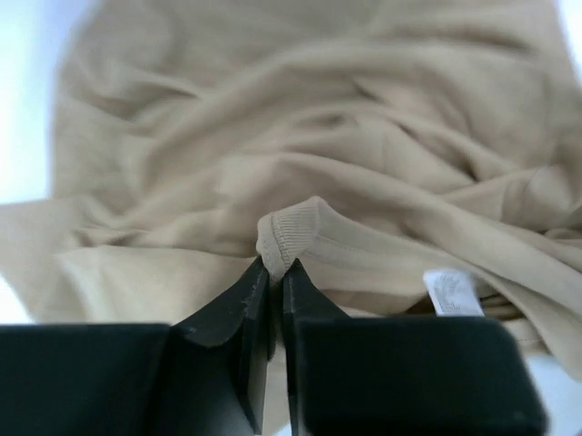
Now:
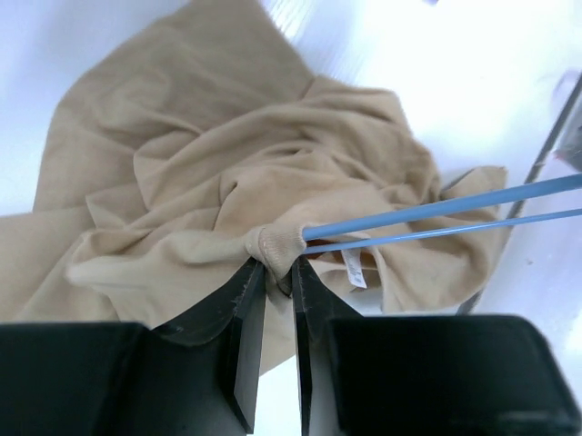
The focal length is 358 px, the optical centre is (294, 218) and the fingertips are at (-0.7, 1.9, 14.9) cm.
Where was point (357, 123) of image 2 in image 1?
[454, 62]
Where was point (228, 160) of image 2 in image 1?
[237, 136]
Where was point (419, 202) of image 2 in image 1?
[573, 200]
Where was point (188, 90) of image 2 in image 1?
[202, 34]
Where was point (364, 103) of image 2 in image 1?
[474, 23]
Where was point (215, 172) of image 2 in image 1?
[219, 155]
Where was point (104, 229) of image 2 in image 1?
[94, 225]
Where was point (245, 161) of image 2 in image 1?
[262, 137]
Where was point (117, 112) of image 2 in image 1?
[114, 75]
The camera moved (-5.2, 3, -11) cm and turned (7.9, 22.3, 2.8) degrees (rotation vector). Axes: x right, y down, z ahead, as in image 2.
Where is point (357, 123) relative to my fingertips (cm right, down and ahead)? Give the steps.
In image 1: (454, 62)
Lens distortion: small
With the camera's turn undone = (454, 62) rotated by (-7.9, -22.3, -2.8) degrees = (296, 125)
Disparity in x = 296 - 357 = -61 px
Pixels from centre = 296 - 294 = 2 px
Depth = (focal length × move right - pixels from centre × move ahead) / disparity = (358 × (-5.2) - 2 × (-11)) / (-61) = (-1861.6 - (-22)) / (-61) = -1839.6 / (-61) = 30.2 cm
Right of the camera = (x - centre x) × depth / focal length = (357 - 294) × 30.2 / 358 = 5.3 cm
Down from the camera = (y - centre y) × depth / focal length = (123 - 218) × 30.2 / 358 = -8.0 cm
Offset = (right, down, depth) - fingertips = (5.3, -8.0, 30.2) - (-0.7, 1.9, 14.9) = (6.0, -9.9, 15.3) cm
Between the fingers? no
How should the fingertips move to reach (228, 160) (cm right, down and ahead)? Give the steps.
In image 1: (237, 136)
Lens distortion: small
With the camera's turn undone = (237, 136) rotated by (-7.9, -22.3, -2.8) degrees = (76, 186)
Disparity in x = 76 - 228 = -152 px
Pixels from centre = 76 - 294 = -218 px
Depth = (focal length × move right - pixels from centre × move ahead) / disparity = (358 × (-5.2) - (-218) × (-11)) / (-152) = (-1861.6 - 2398) / (-152) = -4259.6 / (-152) = 28.0 cm
Right of the camera = (x - centre x) × depth / focal length = (228 - 294) × 28.0 / 358 = -5.2 cm
Down from the camera = (y - centre y) × depth / focal length = (160 - 218) × 28.0 / 358 = -4.5 cm
Offset = (right, down, depth) - fingertips = (-5.2, -4.5, 28.0) - (-0.7, 1.9, 14.9) = (-4.5, -6.4, 13.1) cm
Between the fingers? no
